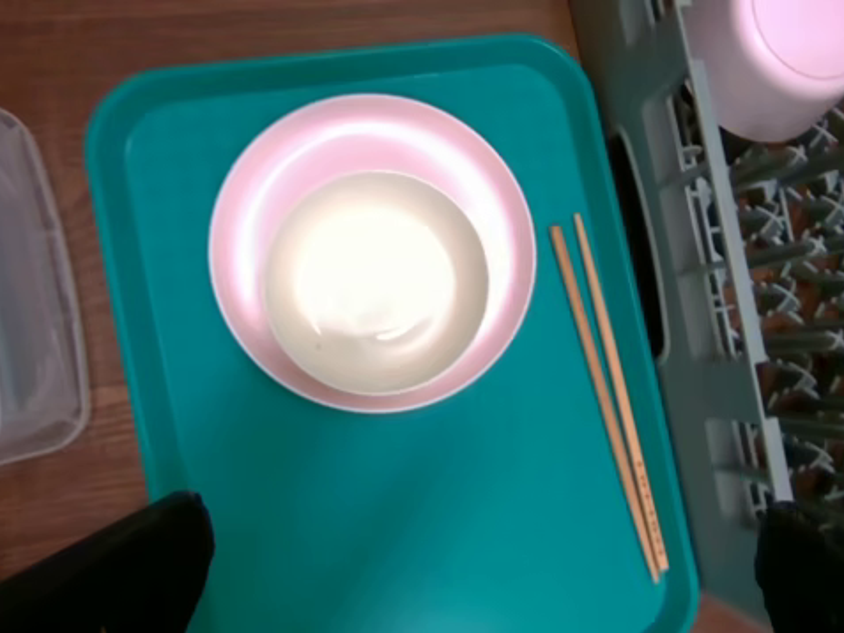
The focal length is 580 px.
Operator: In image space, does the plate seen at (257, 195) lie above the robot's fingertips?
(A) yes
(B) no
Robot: A
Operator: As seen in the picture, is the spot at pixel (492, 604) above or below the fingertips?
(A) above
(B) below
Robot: B
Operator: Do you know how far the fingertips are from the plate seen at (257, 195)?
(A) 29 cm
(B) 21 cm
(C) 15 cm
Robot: A
